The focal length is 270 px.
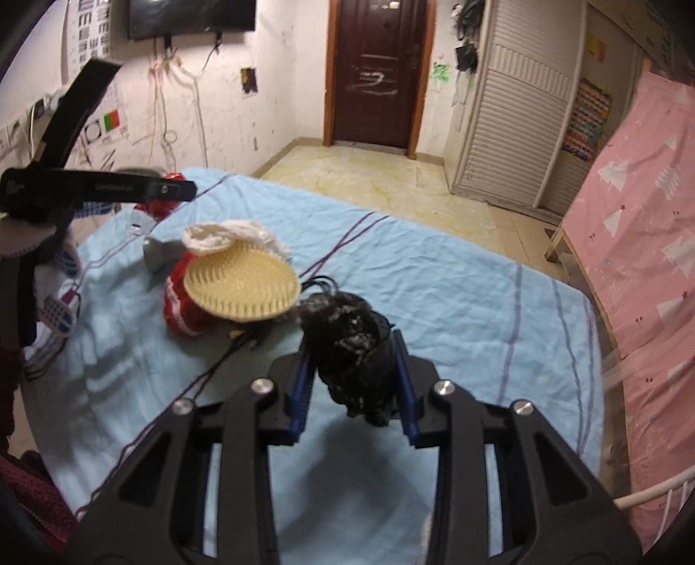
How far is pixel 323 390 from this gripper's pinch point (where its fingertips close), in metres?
0.04

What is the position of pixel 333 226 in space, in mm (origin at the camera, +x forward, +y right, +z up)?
(255, -19, 46)

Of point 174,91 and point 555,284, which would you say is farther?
point 174,91

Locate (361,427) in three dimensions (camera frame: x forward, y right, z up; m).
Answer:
(0.132, 0.005, -0.085)

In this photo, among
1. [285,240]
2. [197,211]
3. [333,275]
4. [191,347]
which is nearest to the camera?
[191,347]

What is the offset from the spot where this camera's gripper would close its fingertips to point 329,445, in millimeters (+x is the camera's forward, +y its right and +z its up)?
(-6, -13, -56)

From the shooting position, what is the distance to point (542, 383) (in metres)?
0.15

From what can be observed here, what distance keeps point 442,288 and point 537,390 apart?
0.371 ft

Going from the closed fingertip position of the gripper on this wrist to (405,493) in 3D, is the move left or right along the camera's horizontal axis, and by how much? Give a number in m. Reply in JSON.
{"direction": "right", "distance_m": 0.027}

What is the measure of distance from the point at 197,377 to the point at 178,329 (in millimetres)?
35

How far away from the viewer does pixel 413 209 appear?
1699 mm

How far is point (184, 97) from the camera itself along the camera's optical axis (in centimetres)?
88.5

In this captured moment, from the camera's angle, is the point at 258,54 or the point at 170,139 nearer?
the point at 170,139

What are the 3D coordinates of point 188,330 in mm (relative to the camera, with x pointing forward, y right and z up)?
(149, -107, -36)

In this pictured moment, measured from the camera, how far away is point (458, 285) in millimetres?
209

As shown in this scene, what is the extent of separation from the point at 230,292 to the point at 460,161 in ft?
6.53

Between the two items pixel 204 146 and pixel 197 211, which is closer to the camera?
pixel 197 211

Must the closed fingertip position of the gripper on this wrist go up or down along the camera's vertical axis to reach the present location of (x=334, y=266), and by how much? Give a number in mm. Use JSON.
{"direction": "up", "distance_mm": 43}

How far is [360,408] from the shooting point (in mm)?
95

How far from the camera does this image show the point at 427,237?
0.25 meters

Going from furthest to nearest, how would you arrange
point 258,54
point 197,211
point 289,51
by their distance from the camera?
point 289,51 > point 258,54 > point 197,211

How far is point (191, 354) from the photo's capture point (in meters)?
0.15

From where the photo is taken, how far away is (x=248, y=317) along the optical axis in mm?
120

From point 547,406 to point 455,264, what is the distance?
144 millimetres

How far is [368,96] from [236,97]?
4.233 feet

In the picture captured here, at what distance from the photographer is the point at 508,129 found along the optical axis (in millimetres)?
1437

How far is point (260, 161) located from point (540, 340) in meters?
2.12
